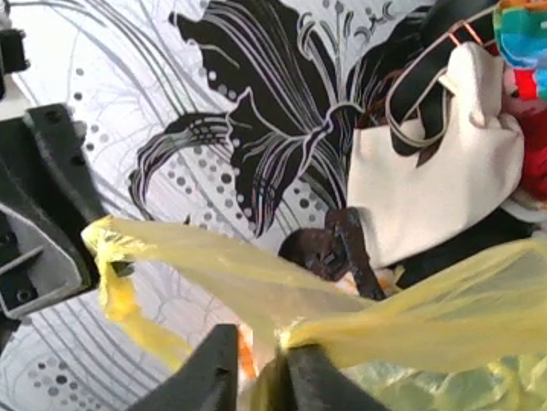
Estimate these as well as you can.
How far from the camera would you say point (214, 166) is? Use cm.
Around 84.2 cm.
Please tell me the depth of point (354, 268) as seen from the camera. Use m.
Maybe 0.781 m.
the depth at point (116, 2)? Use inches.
29.2 in, roughly.
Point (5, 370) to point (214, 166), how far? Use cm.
Looks like 41.1 cm.
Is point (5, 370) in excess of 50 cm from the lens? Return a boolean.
True
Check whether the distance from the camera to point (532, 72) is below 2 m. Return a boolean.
True
